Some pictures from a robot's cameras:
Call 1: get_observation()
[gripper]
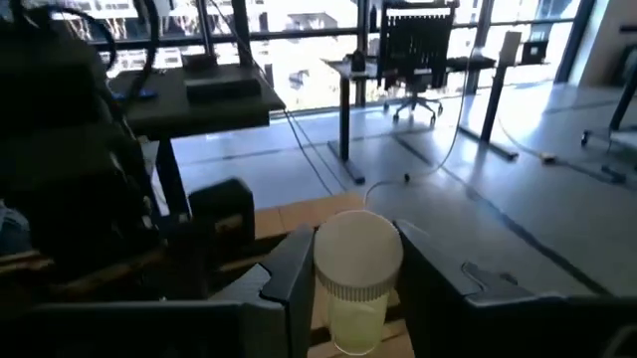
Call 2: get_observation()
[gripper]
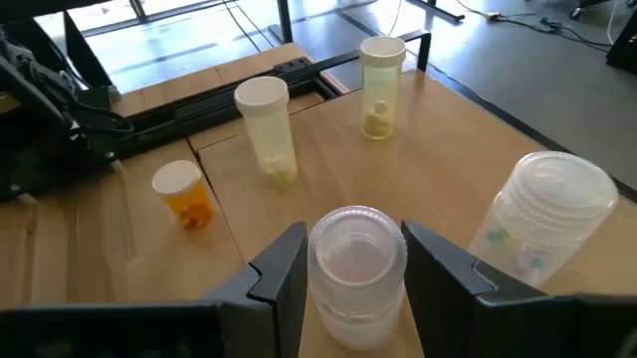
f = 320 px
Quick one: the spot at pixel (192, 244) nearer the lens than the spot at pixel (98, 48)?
Yep.
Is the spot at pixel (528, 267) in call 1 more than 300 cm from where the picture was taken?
Nope.
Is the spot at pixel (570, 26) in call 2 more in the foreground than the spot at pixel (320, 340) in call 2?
Nope.
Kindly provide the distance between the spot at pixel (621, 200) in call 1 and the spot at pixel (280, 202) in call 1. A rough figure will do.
234 cm.
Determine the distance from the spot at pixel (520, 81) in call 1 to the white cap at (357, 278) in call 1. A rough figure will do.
553 cm.
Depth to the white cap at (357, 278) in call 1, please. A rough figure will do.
9 cm.
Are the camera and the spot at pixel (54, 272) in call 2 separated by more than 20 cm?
Yep.
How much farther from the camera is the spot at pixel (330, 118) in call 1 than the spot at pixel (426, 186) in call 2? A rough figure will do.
345 cm.
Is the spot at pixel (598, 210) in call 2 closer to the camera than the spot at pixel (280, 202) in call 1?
Yep.
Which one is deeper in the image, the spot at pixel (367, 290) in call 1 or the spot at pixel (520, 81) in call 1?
The spot at pixel (520, 81) in call 1.
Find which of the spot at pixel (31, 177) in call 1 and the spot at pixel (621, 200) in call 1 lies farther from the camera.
The spot at pixel (621, 200) in call 1.
